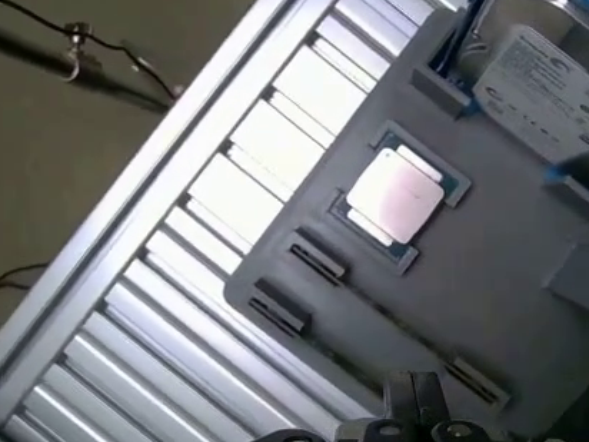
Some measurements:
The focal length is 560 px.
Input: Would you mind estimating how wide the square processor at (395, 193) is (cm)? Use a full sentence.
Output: The square processor at (395, 193) has a width of 4.3 cm.
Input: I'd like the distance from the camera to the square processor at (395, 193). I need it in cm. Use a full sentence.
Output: The square processor at (395, 193) is at a depth of 30.3 cm.
